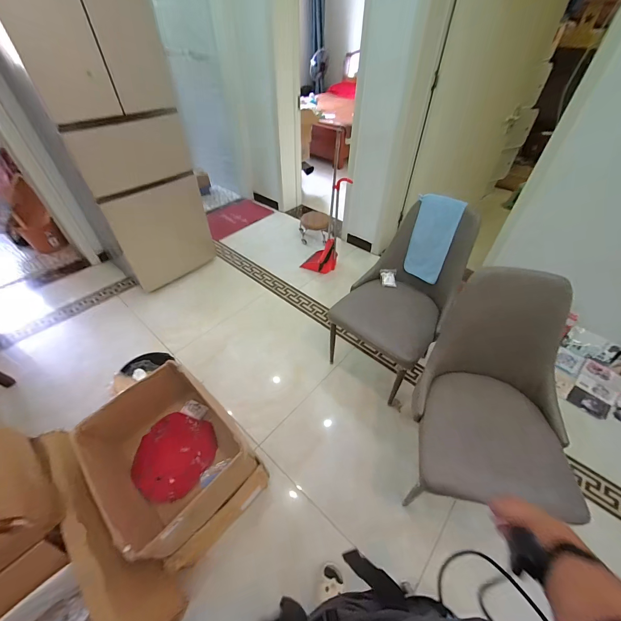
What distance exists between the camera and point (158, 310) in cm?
196.2

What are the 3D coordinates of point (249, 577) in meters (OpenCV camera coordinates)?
(-0.222, 0.978, 1.036)

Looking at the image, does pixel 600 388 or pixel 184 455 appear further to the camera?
pixel 600 388

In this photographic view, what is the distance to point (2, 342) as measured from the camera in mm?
1814

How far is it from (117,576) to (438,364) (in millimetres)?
1243

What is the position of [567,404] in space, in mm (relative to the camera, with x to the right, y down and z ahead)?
(1346, 490, 1479)

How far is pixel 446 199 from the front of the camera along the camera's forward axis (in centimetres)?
123.5

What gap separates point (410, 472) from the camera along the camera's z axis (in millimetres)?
1229

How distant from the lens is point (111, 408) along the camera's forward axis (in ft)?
3.44

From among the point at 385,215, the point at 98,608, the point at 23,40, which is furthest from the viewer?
the point at 385,215

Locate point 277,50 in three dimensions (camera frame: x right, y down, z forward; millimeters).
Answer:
(-231, -1832, 1990)

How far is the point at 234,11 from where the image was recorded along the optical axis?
2.02m

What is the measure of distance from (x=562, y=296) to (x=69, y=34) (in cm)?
209.5

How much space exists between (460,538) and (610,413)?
3.353ft

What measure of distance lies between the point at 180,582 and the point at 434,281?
1.50m

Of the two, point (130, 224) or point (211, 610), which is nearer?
point (211, 610)

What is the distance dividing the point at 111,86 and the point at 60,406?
64.92 inches

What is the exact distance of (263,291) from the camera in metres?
2.03

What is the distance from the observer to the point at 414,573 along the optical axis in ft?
3.31

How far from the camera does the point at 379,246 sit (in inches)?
92.13

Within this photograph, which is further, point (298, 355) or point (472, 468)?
point (298, 355)

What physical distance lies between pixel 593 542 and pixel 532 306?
103.4 centimetres

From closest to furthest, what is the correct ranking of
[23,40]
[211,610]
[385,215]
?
[211,610], [23,40], [385,215]
